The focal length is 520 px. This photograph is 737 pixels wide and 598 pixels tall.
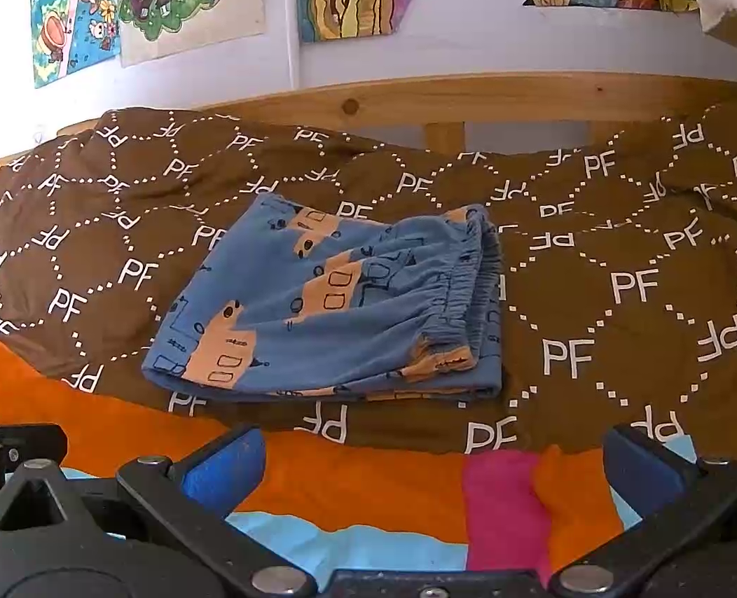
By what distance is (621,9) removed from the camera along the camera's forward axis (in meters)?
0.513

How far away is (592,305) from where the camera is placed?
0.312 meters

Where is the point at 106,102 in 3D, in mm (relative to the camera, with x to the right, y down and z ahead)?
(-445, -322, 750)

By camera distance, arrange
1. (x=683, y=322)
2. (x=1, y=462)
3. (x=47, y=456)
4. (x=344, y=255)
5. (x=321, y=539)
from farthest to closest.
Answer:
(x=344, y=255)
(x=683, y=322)
(x=321, y=539)
(x=47, y=456)
(x=1, y=462)

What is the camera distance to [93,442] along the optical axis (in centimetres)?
30.5

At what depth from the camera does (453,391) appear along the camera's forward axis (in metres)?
0.293

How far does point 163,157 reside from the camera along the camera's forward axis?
1.729ft

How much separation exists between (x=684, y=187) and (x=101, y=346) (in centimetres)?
49.4

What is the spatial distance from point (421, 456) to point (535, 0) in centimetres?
54.9

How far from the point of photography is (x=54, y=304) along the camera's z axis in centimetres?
38.8

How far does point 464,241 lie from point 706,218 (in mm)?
185

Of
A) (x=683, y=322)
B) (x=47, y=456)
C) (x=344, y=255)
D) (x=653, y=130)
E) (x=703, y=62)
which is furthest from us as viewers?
(x=703, y=62)

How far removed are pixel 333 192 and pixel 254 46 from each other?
30.3 centimetres

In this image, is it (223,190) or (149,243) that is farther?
(223,190)

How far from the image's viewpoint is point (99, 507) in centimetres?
7.8

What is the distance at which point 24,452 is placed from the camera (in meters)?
0.164

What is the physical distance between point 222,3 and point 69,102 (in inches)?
14.02

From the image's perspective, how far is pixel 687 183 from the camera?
1.223ft

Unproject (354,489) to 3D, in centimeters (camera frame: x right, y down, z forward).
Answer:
(-0.9, 9.9, 26.1)

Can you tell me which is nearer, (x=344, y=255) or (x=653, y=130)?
(x=344, y=255)

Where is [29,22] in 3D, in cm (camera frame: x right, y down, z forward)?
(-66.7, -51.9, 73.9)

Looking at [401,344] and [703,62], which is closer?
[401,344]

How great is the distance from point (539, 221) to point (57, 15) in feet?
2.931
